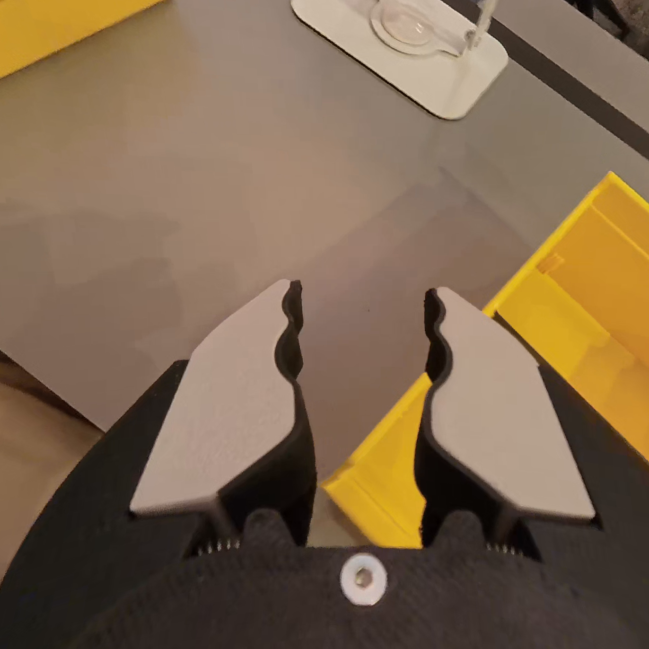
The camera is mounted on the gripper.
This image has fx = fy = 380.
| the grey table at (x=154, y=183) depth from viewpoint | 32.2 centimeters. |
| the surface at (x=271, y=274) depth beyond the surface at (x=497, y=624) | 26.6 centimeters. |
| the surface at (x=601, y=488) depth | 6.1 centimeters. |
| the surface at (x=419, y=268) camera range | 33.1 centimeters. |
